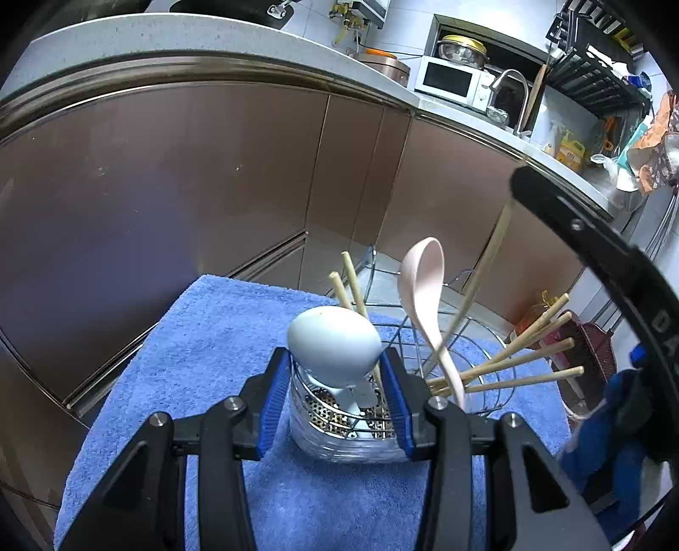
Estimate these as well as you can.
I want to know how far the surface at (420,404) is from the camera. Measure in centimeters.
8.0 centimeters.
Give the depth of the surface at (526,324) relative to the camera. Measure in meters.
0.870 meters.
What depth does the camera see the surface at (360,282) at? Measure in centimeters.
115.7 centimeters.
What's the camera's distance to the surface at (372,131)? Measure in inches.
23.6 inches.
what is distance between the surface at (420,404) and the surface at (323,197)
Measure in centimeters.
54.5 centimeters.
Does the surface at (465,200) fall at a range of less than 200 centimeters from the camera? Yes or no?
Yes.
